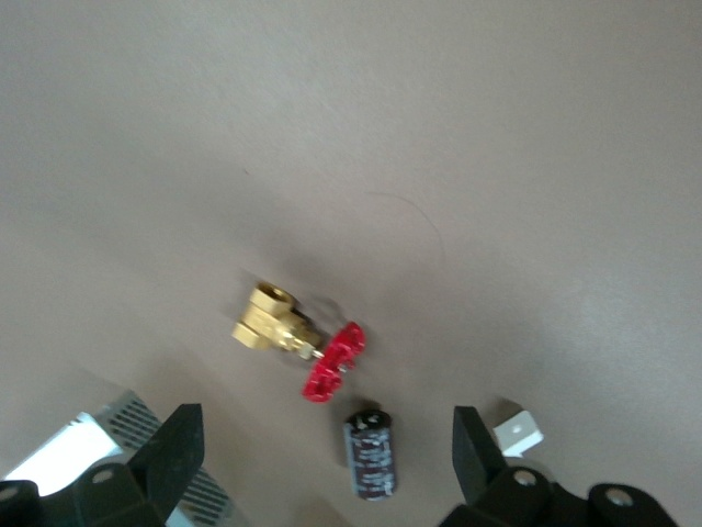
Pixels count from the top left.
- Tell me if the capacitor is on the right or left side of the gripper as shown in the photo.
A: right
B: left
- A
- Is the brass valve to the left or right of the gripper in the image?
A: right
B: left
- B
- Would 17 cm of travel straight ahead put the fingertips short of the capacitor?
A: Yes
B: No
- B
